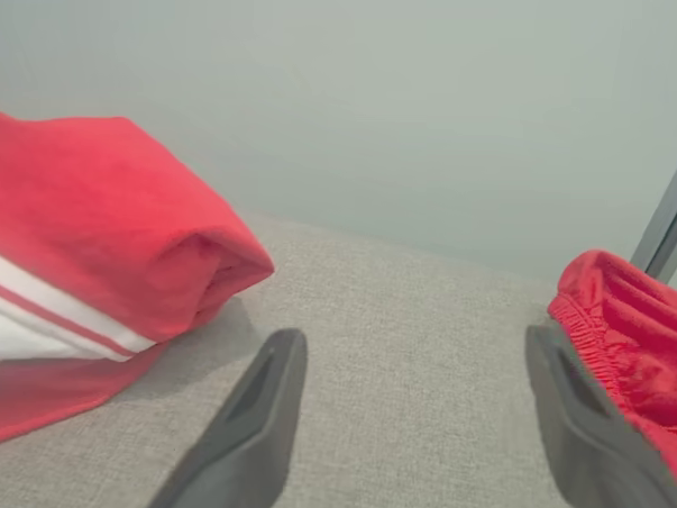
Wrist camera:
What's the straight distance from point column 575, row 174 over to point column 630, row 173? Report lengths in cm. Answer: 6.7 cm
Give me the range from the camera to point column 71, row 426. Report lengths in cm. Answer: 22.4 cm
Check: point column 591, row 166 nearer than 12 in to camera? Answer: no
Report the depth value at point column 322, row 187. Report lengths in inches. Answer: 27.6 in
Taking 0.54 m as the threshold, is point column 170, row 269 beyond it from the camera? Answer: no
